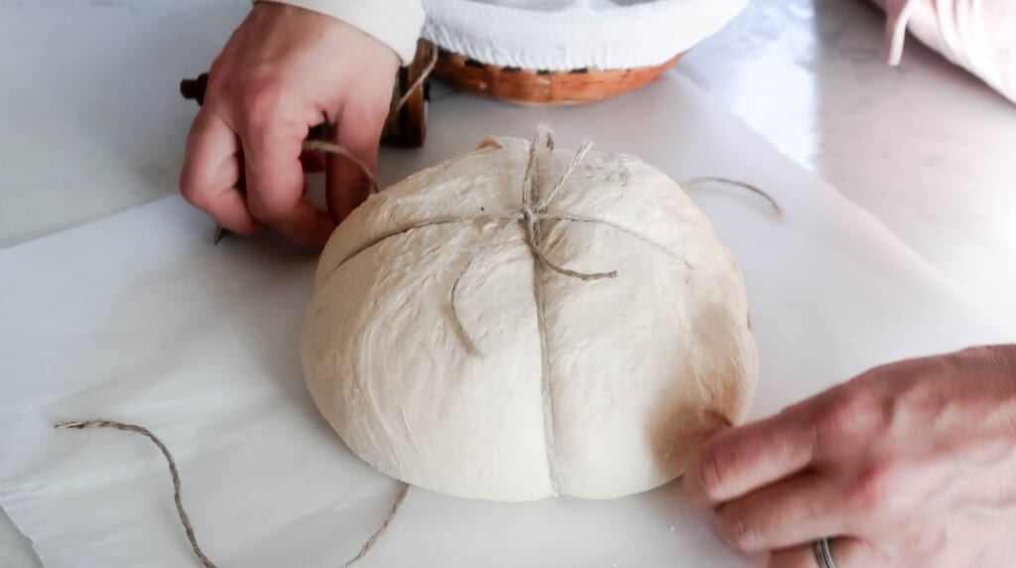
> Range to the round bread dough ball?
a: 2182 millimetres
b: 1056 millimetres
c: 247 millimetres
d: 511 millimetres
d: 511 millimetres
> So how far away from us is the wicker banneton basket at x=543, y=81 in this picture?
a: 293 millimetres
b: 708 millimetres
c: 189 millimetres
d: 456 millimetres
b: 708 millimetres
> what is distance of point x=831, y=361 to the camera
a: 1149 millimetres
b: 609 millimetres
b: 609 millimetres
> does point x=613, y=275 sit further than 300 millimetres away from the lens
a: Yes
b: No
a: Yes
